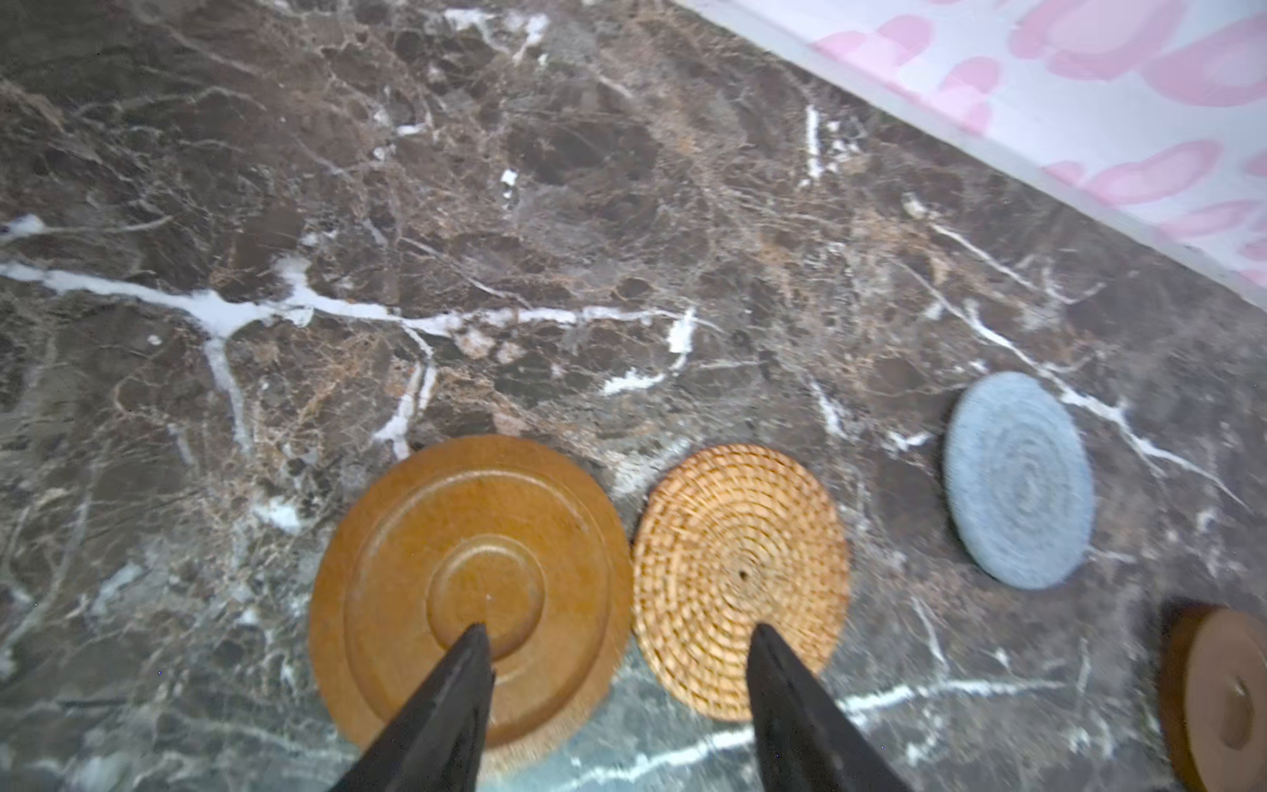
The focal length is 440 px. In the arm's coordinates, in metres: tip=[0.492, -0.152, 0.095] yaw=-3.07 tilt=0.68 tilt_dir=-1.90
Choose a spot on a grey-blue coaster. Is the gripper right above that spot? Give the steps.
Grey-blue coaster: at (1017, 480)
Where the gripper would land: (552, 571)
Error right in the picture ~ 0.253 m
Error up in the picture ~ 0.028 m
Picture right, in the arm's axes = (cos(yaw), sin(yaw)) = (cos(-3.07), sin(-3.07)) = (-0.997, -0.072)
Picture up, in the arm's axes = (-sin(yaw), cos(yaw)) = (0.072, -0.997)
Move = error right * picture right + error up * picture up = 0.253 * (-0.997, -0.072) + 0.028 * (0.072, -0.997) = (-0.250, -0.046) m
Target = tip + move = (0.492, -0.152) + (-0.250, -0.046) = (0.242, -0.198) m
Length of the move = sqrt((-0.250)**2 + (-0.046)**2) = 0.254 m
Lined up (within 0.02 m)? 0.254 >= 0.02, so no
